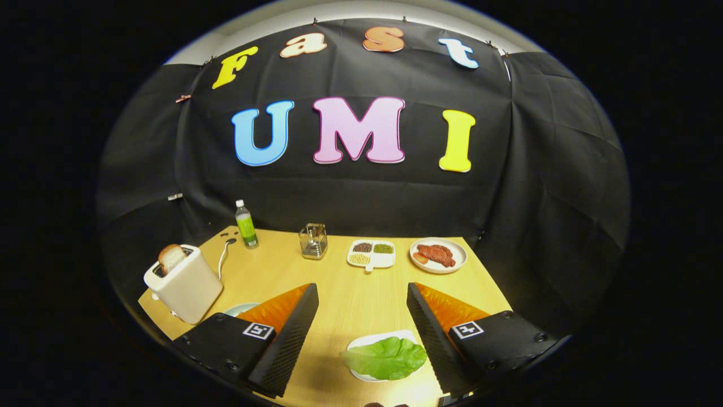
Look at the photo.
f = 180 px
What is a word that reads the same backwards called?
A word that reads the same backwards is called a palindrome.
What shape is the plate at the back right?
Round
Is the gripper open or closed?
Open
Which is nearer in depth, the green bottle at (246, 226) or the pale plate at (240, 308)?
The pale plate
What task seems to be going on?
The gripper seems to be about to prepare food, perhaps a sandwich.
